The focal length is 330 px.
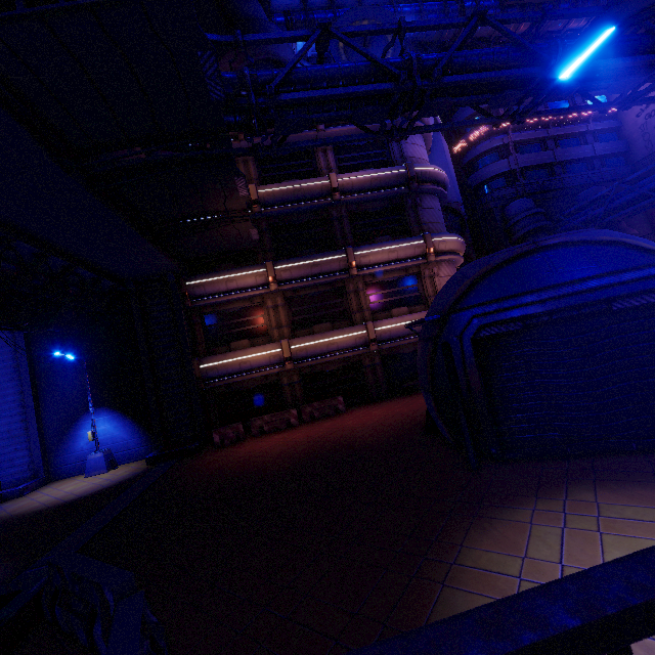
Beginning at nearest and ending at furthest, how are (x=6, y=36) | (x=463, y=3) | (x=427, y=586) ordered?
(x=427, y=586) < (x=6, y=36) < (x=463, y=3)

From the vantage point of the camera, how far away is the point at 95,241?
12406 mm

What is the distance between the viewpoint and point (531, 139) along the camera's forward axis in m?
35.8

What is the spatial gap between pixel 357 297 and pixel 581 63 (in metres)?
16.6

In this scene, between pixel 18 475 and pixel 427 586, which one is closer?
pixel 427 586

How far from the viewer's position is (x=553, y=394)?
753 centimetres

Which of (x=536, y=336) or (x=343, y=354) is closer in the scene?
(x=536, y=336)

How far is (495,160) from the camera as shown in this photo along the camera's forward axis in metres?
36.3

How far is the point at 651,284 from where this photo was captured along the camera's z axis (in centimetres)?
661

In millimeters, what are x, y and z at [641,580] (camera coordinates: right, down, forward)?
(654, 528, 683)

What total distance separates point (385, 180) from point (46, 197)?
16.9 m

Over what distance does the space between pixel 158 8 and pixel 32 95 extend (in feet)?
11.2

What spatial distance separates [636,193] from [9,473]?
1567 inches

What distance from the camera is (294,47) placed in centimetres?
2912

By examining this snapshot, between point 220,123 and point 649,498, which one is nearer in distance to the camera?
point 649,498

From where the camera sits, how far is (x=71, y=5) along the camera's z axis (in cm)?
533

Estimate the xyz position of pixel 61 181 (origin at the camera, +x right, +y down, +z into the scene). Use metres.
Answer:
(-7.13, -3.91, 8.79)

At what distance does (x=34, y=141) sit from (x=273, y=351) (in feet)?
42.3

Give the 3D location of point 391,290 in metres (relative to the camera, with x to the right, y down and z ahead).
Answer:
(4.09, -2.39, 20.92)

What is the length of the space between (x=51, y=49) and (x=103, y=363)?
1505 centimetres

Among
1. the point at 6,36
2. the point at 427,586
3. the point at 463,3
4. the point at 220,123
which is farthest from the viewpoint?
the point at 463,3

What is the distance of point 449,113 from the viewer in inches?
1554

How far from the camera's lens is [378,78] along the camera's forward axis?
9.94 metres
